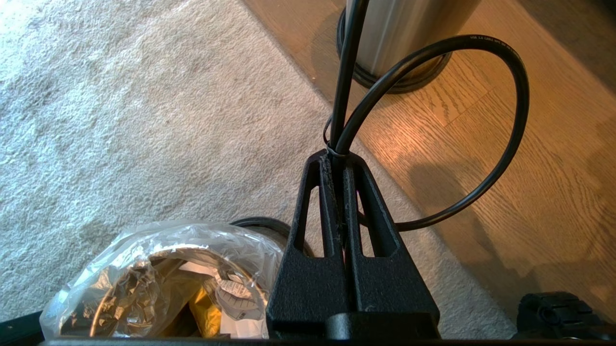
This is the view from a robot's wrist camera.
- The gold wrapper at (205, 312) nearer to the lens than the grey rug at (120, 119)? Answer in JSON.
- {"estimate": true}
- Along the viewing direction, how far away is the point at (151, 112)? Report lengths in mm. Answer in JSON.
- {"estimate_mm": 639}
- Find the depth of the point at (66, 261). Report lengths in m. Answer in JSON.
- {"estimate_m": 0.625}
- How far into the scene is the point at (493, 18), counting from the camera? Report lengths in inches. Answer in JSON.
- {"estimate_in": 23.9}
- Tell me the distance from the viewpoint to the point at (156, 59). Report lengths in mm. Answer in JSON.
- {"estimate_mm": 650}
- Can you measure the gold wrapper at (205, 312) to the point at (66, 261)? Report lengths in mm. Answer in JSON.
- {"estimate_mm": 367}
